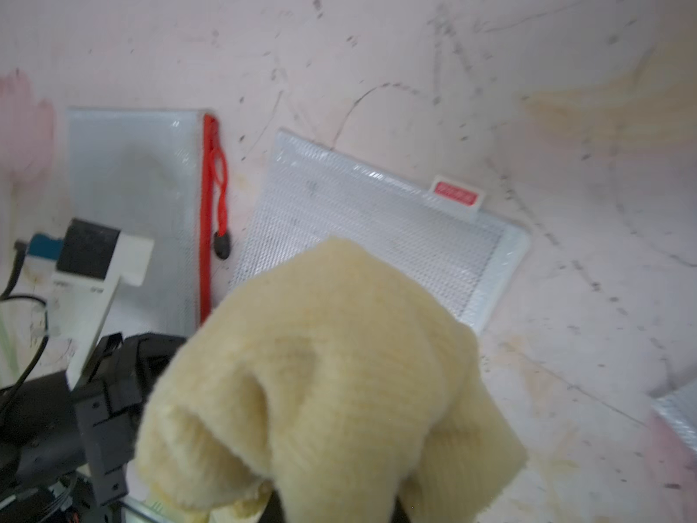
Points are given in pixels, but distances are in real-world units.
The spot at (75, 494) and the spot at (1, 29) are 0.489 metres apart.
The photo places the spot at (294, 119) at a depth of 0.202 metres.
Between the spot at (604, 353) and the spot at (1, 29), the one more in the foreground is the spot at (604, 353).
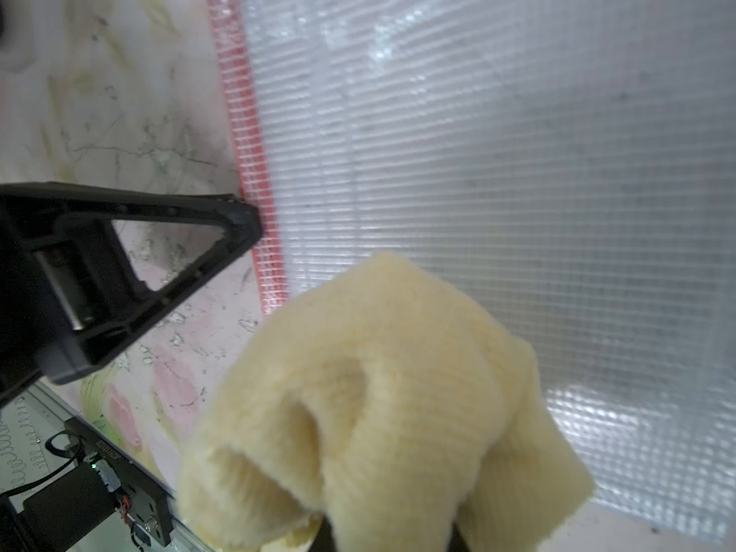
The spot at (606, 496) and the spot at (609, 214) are 0.091 metres apart.
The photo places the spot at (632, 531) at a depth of 0.103 metres.
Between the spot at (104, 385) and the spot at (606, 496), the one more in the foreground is the spot at (606, 496).
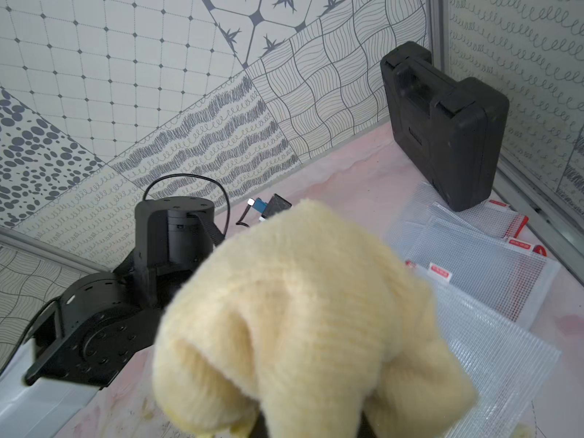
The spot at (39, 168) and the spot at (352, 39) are 0.766 metres apart.
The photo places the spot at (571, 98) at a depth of 0.295 metres.
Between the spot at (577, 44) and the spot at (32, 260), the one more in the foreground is the spot at (577, 44).
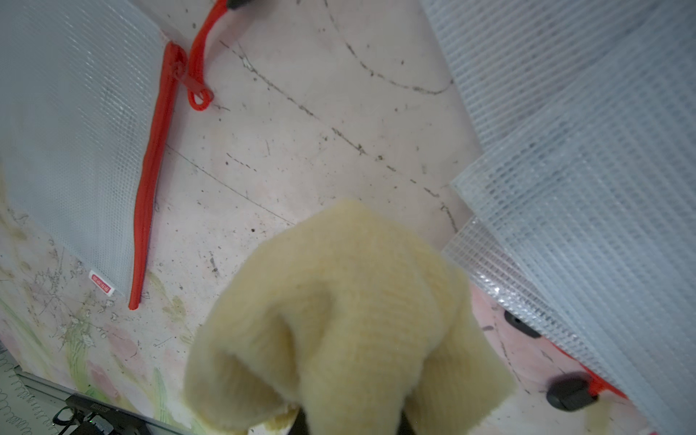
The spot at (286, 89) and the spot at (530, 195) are 0.120 metres apart.
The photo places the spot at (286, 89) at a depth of 0.122 metres.
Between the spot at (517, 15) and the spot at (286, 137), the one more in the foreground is the spot at (517, 15).
